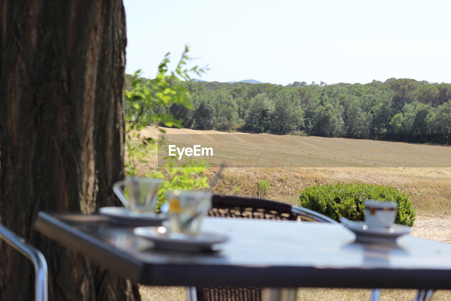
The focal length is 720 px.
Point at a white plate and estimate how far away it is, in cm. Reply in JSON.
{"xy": [180, 239], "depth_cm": 105.3}
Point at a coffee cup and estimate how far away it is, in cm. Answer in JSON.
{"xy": [380, 213], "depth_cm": 130.4}
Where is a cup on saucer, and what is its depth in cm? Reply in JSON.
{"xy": [138, 193], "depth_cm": 123.7}
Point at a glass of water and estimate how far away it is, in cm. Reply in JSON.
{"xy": [187, 210], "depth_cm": 107.9}
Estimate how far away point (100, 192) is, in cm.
172.7
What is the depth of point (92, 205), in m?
1.68
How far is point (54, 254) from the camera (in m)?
1.63
